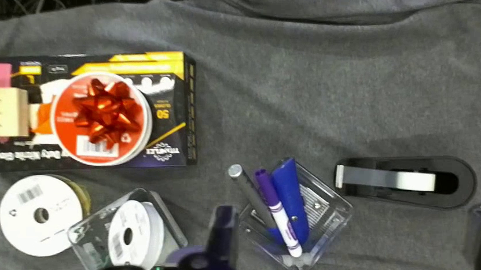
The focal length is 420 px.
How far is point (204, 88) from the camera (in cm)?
53.6
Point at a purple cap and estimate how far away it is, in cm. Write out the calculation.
Location: (261, 174)
Endpoints: (259, 168), (273, 205)
Size in pixels = √((273 − 259)² + (205 − 168)²) = 40 px
True size ≈ 4.4 cm
Distance from the camera = focal length × true size / size in pixels = 420 × 4.4 / 40 = 46.2 cm
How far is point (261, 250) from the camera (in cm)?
54.3
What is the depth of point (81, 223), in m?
0.512
